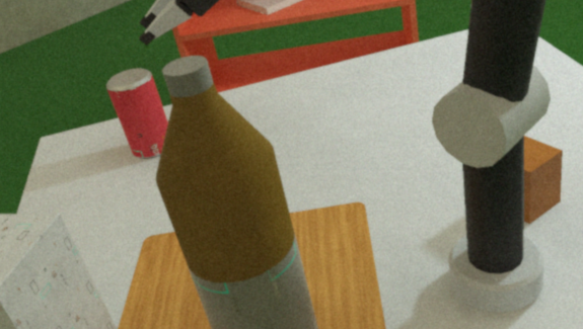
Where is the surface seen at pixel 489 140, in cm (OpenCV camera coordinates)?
(15.5, -1.9, 49.9)

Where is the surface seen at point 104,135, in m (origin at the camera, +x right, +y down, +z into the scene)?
(-0.306, -0.048, 1.075)

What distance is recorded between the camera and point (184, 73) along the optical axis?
16.51 inches

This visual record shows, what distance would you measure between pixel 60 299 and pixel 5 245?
6.6 cm

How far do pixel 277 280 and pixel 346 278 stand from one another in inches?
8.05

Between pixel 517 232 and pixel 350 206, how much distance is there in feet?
0.814

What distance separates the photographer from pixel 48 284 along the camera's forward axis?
55.3 cm

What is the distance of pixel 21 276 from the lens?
0.523 metres

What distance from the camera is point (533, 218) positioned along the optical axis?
27.29 inches

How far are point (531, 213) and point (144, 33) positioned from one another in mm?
530

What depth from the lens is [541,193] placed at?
685 millimetres

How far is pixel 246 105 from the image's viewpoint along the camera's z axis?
106.6 centimetres

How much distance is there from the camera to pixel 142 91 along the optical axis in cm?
92.4

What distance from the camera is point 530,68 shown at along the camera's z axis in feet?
1.595
